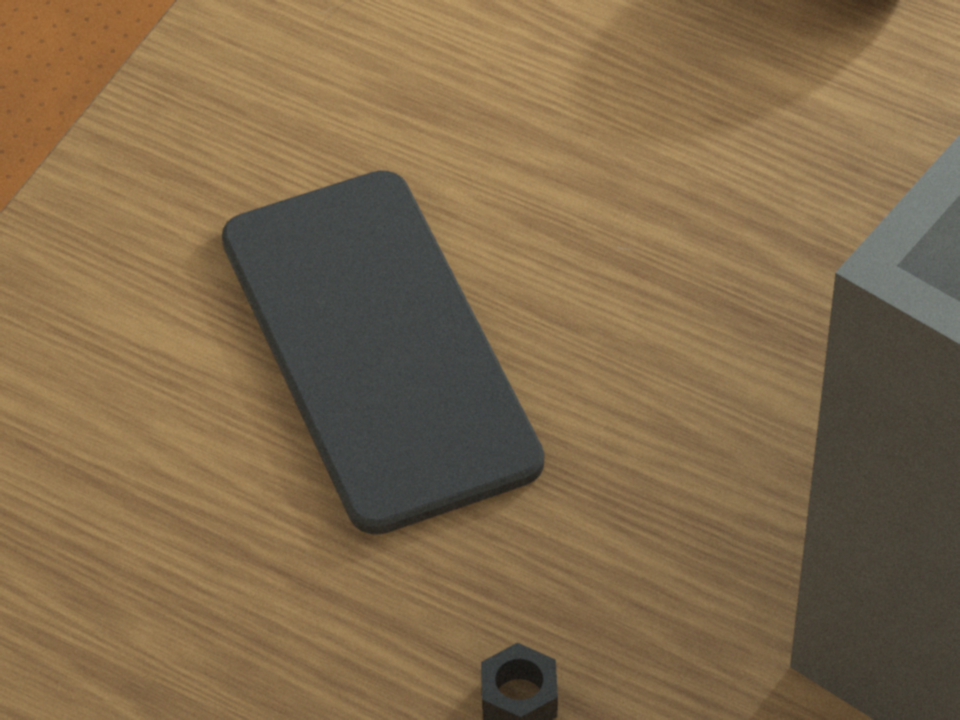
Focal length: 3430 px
Operator: Along the viewing direction, how far away is the nut at x=522, y=669 in cm? Roughly is fine. Spell it out.
Robot: one hundred eighteen centimetres
Operator: Compute the depth of the phone at x=381, y=352 in camera coordinates. Report lengths in cm. Roughly is fine. Spell it out.
Robot: one hundred twenty-six centimetres
Operator: Based on this photo, what's the distance between the nut at x=522, y=669 and the spot at pixel x=339, y=187 in cm? Roughly is fine. Spell it out.
Robot: twenty-two centimetres
Operator: Looking at this photo, what's the depth of the spot at pixel x=532, y=449 in cm? Roughly is fine. Spell it out.
Robot: one hundred twenty-three centimetres
Operator: How far off is the spot at pixel x=904, y=678 from whoever took this picture in cm? Roughly is fine. Spell it out.
Robot: one hundred fourteen centimetres
Operator: how far apart the phone at x=381, y=352 and the spot at pixel x=470, y=345
Report lengths in cm. Roughly is fine. Spell it out.
Robot: three centimetres
Operator: Quick one: the spot at pixel x=843, y=588 or the spot at pixel x=339, y=187, which is farther out from the camera?
Robot: the spot at pixel x=339, y=187
Operator: Find the real distance, not the image one, between the spot at pixel x=273, y=577 and the spot at pixel x=532, y=449. Report lengths in cm. Roughly is fine. Spell it out.
Robot: ten centimetres
